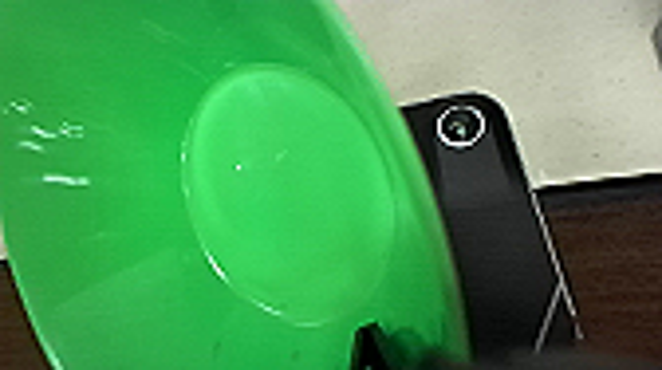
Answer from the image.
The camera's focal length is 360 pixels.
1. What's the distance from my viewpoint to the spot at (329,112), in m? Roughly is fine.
Roughly 0.15 meters.
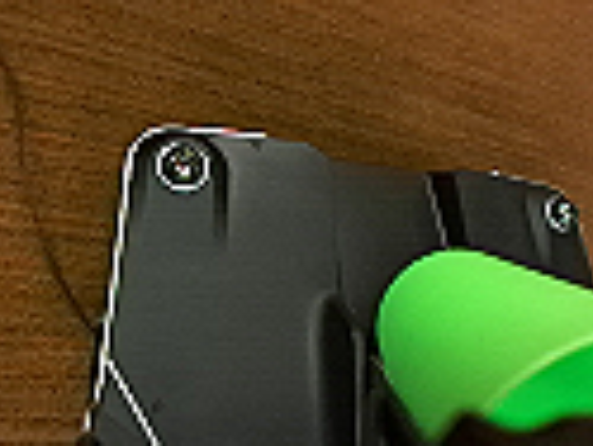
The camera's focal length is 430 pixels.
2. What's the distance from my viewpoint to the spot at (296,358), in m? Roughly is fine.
Roughly 0.43 meters.
